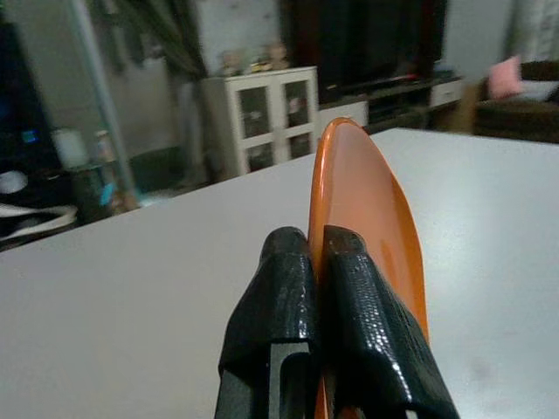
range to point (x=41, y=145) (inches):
37
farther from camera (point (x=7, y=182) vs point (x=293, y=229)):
point (x=7, y=182)
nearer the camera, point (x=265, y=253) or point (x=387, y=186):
point (x=265, y=253)
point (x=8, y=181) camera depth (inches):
32
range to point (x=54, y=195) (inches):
34
